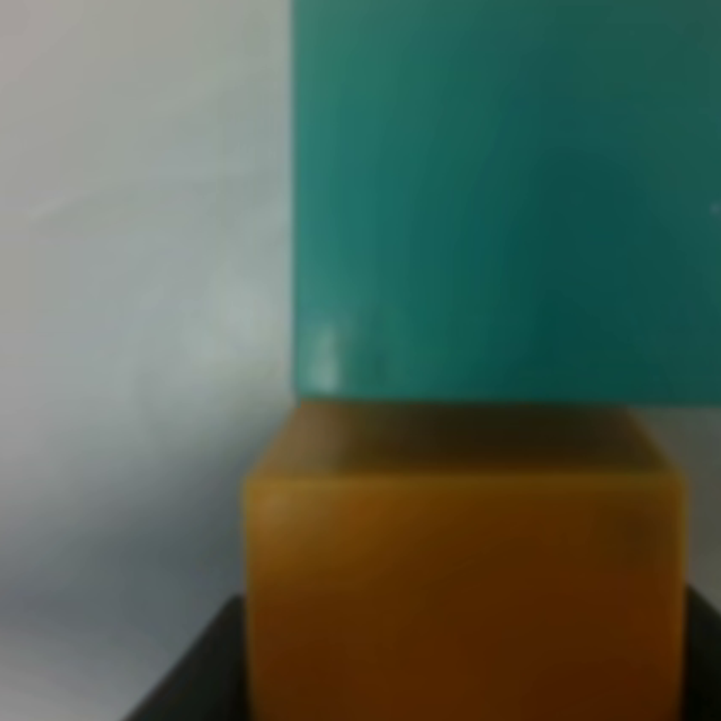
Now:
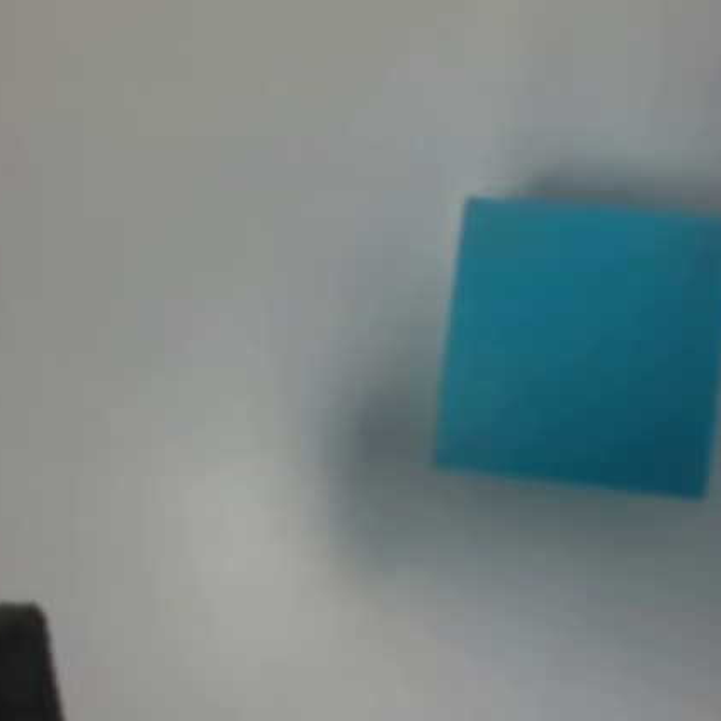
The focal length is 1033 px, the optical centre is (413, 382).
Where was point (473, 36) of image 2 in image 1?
out of view
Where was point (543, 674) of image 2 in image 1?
out of view
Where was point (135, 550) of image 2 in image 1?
out of view
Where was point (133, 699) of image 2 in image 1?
out of view
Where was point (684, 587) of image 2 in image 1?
out of view
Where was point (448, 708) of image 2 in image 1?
out of view
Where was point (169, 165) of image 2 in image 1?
out of view
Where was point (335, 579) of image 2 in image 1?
out of view
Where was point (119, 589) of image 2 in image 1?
out of view
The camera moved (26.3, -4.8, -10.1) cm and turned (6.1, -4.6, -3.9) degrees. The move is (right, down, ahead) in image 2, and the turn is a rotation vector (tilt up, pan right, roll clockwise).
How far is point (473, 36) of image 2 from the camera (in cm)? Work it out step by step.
In image 1: out of view, so can't triangulate
Depth by eye ≈ 19.4 cm
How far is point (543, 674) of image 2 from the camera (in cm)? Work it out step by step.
In image 1: out of view, so can't triangulate
Depth by eye ≈ 19.3 cm
